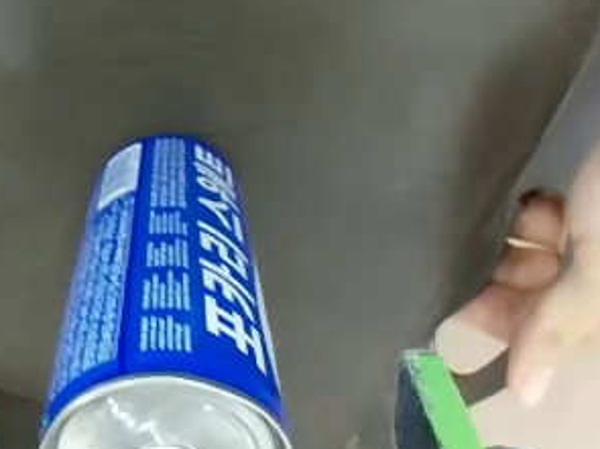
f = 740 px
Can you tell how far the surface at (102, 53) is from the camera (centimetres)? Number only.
23.5

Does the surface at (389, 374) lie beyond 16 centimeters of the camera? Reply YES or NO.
YES.

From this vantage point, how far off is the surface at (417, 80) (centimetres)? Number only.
25.8

